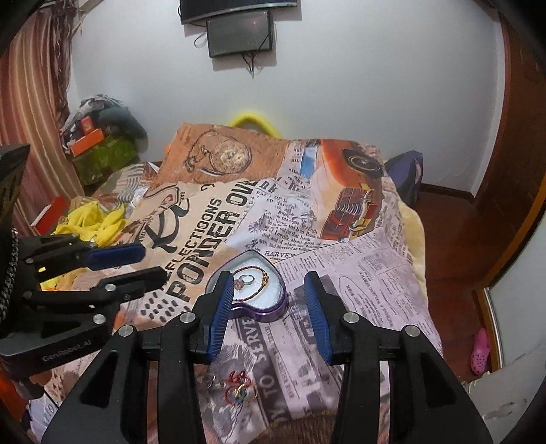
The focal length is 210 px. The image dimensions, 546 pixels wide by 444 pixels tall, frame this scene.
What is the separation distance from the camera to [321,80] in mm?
1047

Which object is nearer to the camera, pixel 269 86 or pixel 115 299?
pixel 115 299

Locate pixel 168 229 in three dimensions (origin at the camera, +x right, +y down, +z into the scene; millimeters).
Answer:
(-180, 7, 356)

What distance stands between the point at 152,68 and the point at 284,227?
5.223ft

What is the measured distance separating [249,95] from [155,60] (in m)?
0.784

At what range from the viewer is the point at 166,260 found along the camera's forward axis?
313 millimetres

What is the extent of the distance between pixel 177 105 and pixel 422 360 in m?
1.674

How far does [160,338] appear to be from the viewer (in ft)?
0.212

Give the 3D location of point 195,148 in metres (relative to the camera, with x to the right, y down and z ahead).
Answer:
(-0.228, -0.249, 0.622)

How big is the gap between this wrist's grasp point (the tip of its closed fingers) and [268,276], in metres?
0.142

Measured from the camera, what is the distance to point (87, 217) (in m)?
0.512

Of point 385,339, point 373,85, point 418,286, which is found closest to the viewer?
point 385,339

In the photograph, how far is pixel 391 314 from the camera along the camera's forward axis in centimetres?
22.5

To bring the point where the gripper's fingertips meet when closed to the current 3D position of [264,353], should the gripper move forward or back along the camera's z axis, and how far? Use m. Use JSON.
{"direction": "forward", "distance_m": 0.076}

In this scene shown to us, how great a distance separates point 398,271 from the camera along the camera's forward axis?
0.947ft

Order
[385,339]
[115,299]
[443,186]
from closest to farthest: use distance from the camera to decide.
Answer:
[385,339] → [115,299] → [443,186]

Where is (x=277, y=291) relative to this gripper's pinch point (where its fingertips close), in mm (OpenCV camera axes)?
(12, 43, 118)

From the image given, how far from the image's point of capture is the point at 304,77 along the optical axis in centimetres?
105.6

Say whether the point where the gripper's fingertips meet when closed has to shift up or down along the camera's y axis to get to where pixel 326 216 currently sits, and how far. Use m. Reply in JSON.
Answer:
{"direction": "up", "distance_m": 0.053}

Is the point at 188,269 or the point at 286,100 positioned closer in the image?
the point at 188,269

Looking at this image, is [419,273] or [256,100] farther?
[256,100]

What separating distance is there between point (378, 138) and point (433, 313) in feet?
3.799

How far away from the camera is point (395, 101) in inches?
40.15

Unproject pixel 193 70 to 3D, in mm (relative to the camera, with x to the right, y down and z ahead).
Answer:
(-490, -1045, 1075)

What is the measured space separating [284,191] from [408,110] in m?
1.293

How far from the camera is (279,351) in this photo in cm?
20.6

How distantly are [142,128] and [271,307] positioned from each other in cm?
176.7
